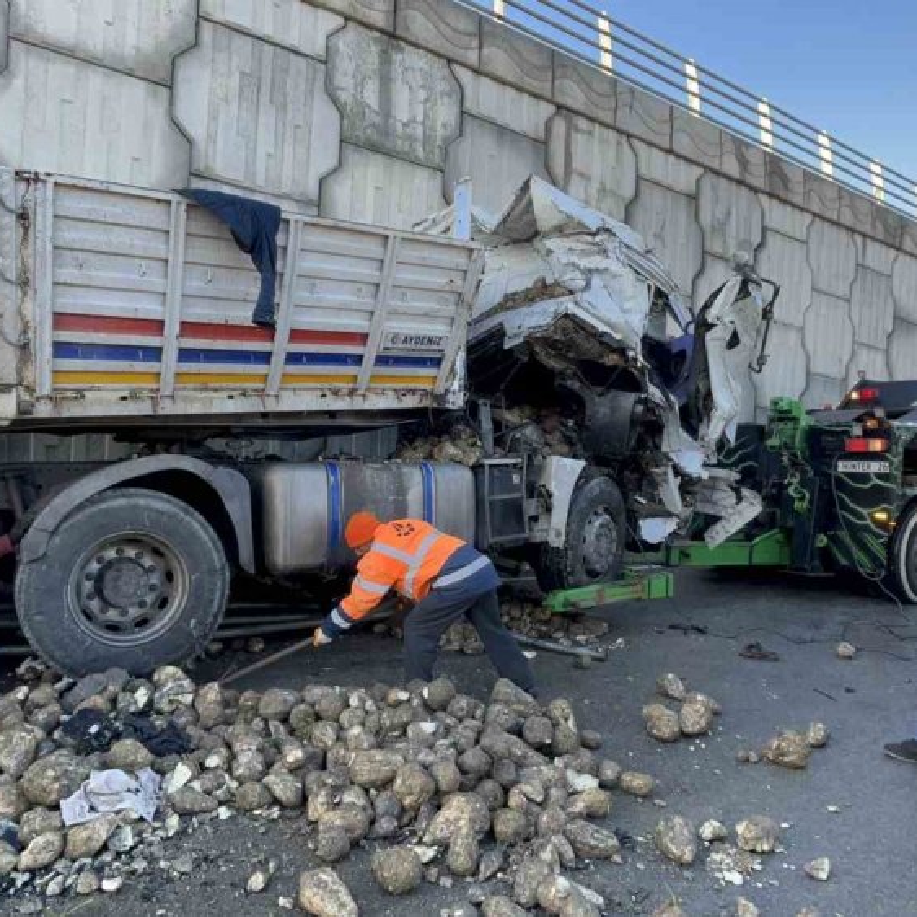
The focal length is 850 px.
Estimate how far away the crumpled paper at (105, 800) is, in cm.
286.9
